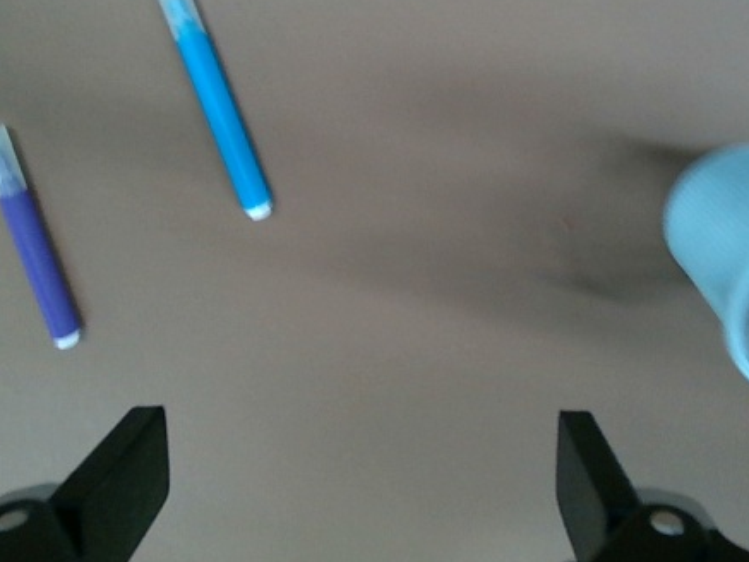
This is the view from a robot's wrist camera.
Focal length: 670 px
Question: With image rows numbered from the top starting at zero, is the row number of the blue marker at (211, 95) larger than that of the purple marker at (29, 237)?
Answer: no

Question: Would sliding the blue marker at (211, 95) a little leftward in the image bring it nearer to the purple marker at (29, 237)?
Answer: yes

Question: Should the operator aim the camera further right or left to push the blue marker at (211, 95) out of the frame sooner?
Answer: right

